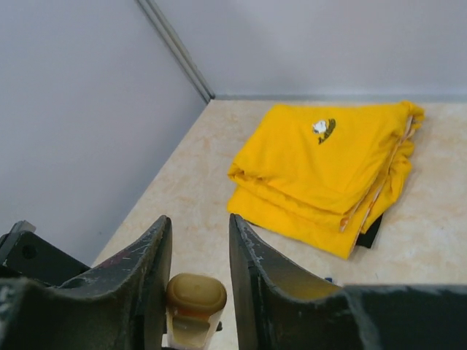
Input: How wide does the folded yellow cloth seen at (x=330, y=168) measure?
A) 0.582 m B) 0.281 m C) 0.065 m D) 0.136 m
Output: B
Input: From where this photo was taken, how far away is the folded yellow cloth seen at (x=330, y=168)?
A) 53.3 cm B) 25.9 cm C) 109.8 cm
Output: A
